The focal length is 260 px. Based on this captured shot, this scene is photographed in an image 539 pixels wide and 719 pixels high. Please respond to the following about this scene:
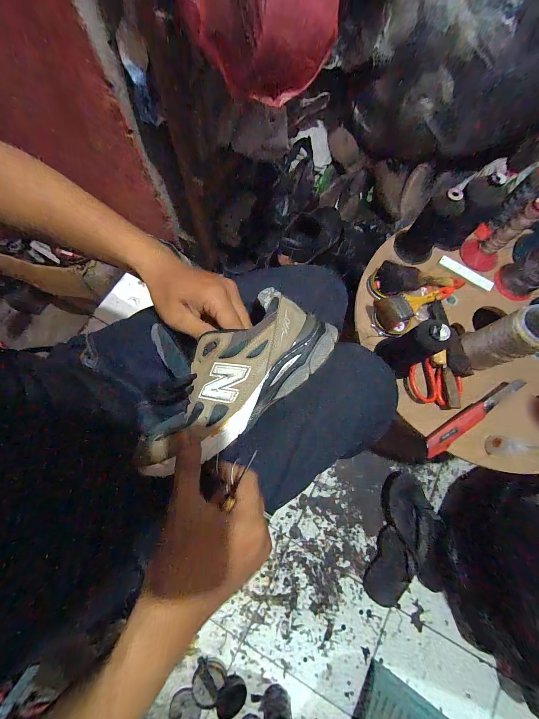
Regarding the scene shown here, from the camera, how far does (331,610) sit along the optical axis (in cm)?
64.3

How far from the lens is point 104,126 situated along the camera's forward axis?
1.816ft

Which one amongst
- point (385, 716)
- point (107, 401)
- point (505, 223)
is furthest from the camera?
point (385, 716)

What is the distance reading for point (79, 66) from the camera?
453mm

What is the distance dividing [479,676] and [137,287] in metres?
1.366

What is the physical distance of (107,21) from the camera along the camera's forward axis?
37.7cm

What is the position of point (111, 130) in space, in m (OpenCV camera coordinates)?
(-0.334, -0.483, 0.552)

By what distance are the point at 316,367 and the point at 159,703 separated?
2.780 feet

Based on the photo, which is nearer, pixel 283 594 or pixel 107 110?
pixel 107 110

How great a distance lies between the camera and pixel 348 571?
66.8 centimetres

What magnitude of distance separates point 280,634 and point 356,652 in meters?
0.185

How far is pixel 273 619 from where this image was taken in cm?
63.2

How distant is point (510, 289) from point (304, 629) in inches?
35.40

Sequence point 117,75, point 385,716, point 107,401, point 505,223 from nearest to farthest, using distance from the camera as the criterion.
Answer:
point 107,401
point 117,75
point 505,223
point 385,716

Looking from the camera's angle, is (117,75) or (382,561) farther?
(382,561)

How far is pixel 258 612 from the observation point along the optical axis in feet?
2.084

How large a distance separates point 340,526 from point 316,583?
141 millimetres

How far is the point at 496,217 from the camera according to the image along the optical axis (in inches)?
19.30

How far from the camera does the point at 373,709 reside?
58.4 cm

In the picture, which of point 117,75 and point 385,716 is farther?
point 385,716

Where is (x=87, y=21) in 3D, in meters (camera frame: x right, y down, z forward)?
(-0.271, -0.503, 0.388)

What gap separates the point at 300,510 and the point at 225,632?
31.9cm

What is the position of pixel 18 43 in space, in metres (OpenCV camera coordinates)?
(-0.422, -0.532, 0.439)
